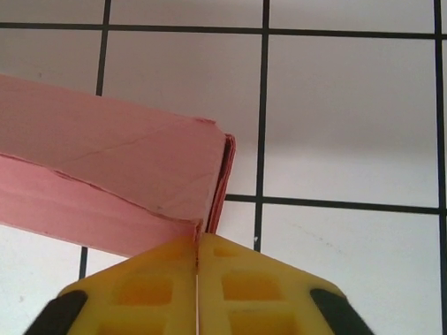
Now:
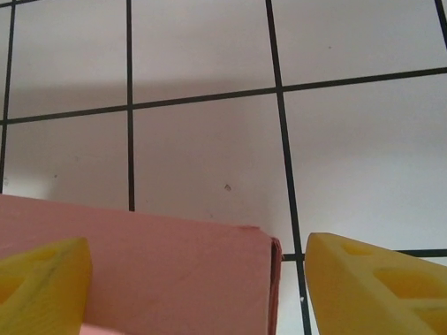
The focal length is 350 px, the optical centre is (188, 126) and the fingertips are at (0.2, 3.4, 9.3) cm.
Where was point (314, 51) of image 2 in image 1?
out of view
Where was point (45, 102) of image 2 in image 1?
[9, 5]
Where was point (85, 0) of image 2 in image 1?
out of view
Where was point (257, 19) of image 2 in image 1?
out of view
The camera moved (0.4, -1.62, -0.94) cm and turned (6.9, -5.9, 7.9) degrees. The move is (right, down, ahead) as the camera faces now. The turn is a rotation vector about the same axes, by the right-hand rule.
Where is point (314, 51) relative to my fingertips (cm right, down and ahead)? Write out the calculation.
Match in image 1: out of view, so can't triangulate
Depth by eye ≈ 22.0 cm
Right of the camera = (x − centre x) × depth ÷ focal length = (314 − 188) × 22.0 ÷ 350 = 7.9 cm
Down from the camera = (y − centre y) × depth ÷ focal length = (51 − 126) × 22.0 ÷ 350 = -4.7 cm
Offset = (right, down, depth) − fingertips = (7.9, -4.7, 22.0) − (0.2, 3.4, 9.3) = (7.7, -8.1, 12.7) cm
Between the fingers? no
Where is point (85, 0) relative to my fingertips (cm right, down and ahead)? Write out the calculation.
Match in image 1: out of view, so can't triangulate
Depth by eye ≈ 26.8 cm
Right of the camera = (x − centre x) × depth ÷ focal length = (85 − 188) × 26.8 ÷ 350 = -7.9 cm
Down from the camera = (y − centre y) × depth ÷ focal length = (0 − 126) × 26.8 ÷ 350 = -9.6 cm
Offset = (right, down, depth) − fingertips = (-7.9, -9.6, 26.8) − (0.2, 3.4, 9.3) = (-8.1, -13.0, 17.5) cm
Between the fingers? no
